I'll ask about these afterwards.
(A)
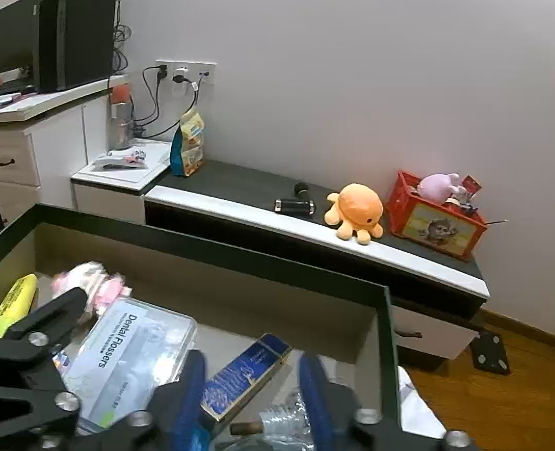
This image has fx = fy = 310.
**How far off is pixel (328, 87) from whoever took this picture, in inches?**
About 40.1 inches.

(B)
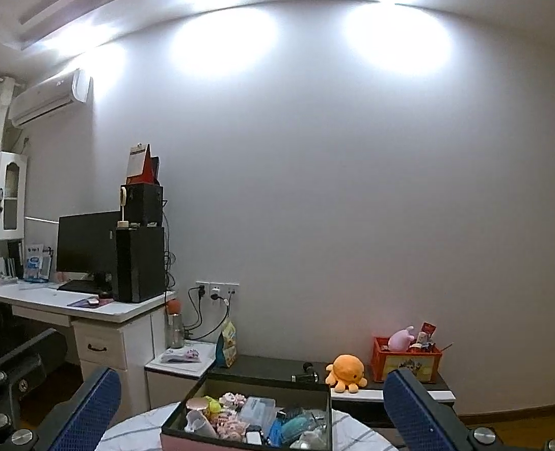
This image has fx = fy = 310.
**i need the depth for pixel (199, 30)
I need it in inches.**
About 68.6 inches.

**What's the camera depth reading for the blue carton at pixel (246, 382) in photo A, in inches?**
About 5.8 inches.

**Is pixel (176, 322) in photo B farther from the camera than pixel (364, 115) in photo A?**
Yes.

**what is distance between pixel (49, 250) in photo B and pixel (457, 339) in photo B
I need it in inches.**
About 107.6 inches.

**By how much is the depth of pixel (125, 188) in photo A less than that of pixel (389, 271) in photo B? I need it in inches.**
24.8 inches.

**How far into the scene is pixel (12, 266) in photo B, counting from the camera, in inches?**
About 73.6 inches.

